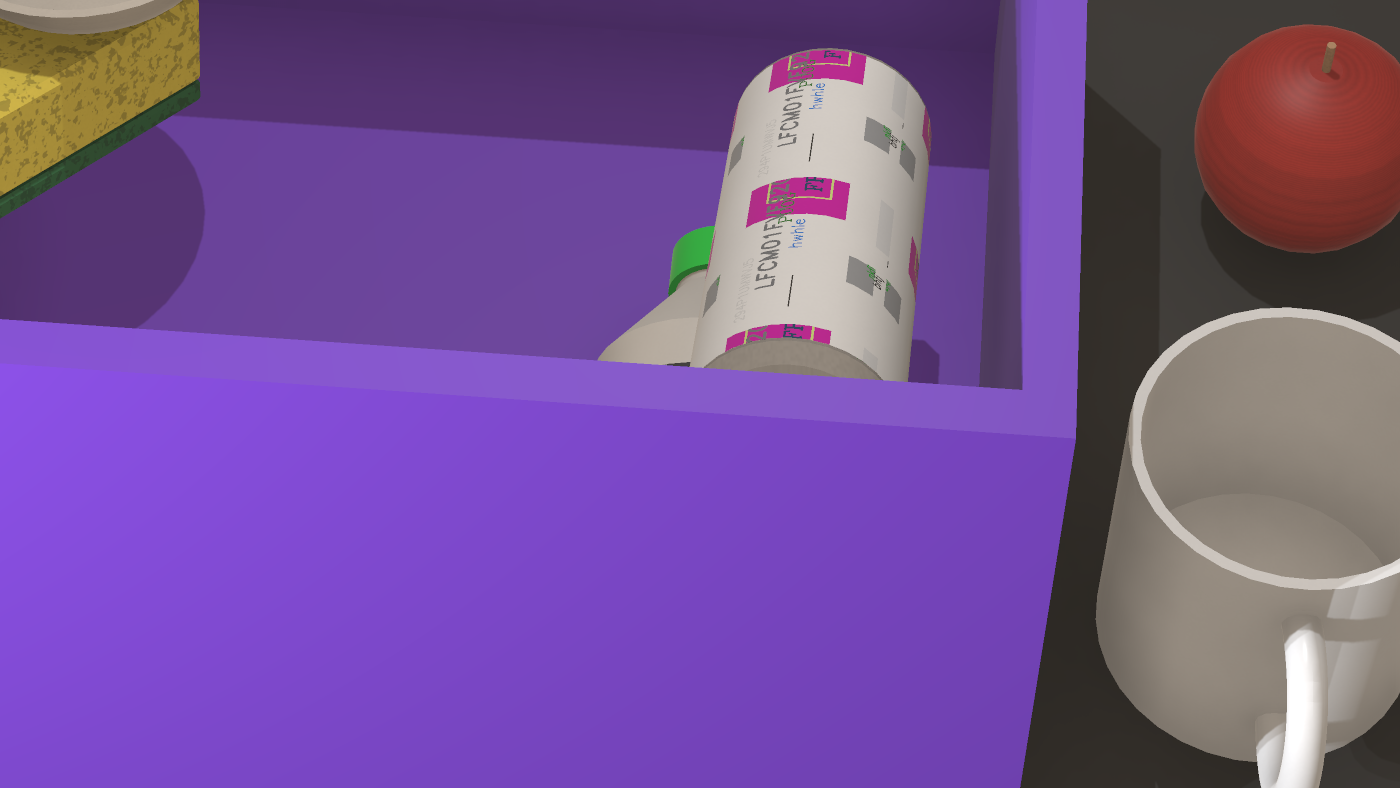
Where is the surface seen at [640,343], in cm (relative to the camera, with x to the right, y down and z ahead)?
(-1.5, -1.3, 87.1)

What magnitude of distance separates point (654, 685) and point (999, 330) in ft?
0.425

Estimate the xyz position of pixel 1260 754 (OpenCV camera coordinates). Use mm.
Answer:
(141, 91, 846)

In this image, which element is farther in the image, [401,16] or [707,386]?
[401,16]

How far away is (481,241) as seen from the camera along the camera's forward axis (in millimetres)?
966

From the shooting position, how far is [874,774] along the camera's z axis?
78.1 centimetres

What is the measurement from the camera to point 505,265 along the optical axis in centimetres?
96.1

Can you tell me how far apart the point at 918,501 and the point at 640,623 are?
81 mm

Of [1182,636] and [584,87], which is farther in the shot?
[584,87]

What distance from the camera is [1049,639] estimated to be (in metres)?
0.892

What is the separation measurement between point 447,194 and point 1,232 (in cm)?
12.9

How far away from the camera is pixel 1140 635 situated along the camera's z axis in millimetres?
856

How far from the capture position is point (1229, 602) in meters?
0.815

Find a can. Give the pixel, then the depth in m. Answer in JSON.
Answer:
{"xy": [819, 222], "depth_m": 0.822}

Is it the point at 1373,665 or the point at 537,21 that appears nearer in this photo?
the point at 1373,665

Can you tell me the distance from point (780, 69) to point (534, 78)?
139 millimetres

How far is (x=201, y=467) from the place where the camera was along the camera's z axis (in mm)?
698

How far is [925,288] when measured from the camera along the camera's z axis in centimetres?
95.6
